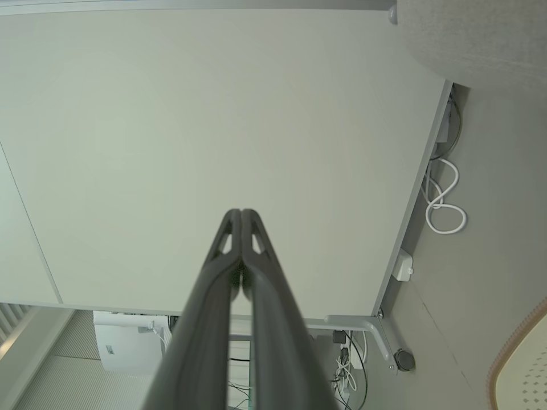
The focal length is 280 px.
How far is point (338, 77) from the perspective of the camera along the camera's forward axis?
2.177 feet

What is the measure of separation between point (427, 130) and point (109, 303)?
1184mm

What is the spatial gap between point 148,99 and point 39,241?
64.4 cm

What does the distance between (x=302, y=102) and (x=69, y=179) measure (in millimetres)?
681

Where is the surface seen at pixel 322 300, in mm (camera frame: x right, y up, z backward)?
(174, -344, -1028)

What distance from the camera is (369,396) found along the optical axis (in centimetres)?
124.9

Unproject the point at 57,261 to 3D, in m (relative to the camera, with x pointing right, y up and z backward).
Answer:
(-0.754, -0.199, -0.888)

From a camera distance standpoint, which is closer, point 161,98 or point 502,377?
point 502,377

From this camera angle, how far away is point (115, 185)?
2.497ft

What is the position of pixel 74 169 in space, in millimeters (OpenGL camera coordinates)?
(-564, 100, -730)

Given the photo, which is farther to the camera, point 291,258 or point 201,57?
point 291,258

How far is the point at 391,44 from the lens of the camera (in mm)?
637

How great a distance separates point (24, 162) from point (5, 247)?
383 millimetres

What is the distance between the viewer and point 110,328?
119.6 centimetres

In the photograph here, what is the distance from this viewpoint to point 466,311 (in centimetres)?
72.0

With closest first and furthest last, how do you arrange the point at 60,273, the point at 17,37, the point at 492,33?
the point at 492,33 → the point at 17,37 → the point at 60,273

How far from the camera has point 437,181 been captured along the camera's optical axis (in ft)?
2.755

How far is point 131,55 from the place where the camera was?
60.4 centimetres

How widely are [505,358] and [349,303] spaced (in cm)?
64.2

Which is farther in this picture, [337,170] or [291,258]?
[291,258]

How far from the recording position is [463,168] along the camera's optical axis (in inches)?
29.15

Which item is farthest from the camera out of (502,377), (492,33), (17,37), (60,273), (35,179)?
(60,273)

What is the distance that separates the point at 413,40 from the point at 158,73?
0.535m
